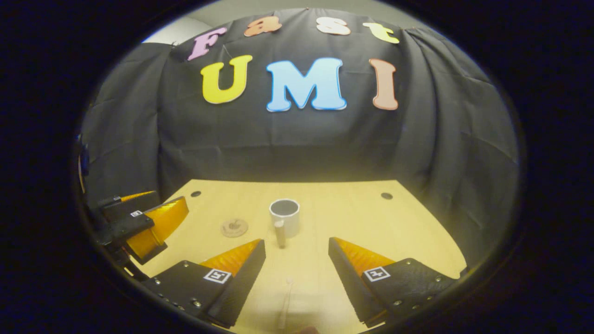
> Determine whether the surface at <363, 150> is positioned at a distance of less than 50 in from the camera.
Yes.
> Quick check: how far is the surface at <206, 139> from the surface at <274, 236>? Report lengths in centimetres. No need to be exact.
Just about 68 cm.
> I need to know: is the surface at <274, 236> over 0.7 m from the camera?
No.
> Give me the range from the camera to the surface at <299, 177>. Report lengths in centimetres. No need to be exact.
76 cm or so.
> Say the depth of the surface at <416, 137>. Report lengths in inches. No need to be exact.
Somewhere near 24 in.
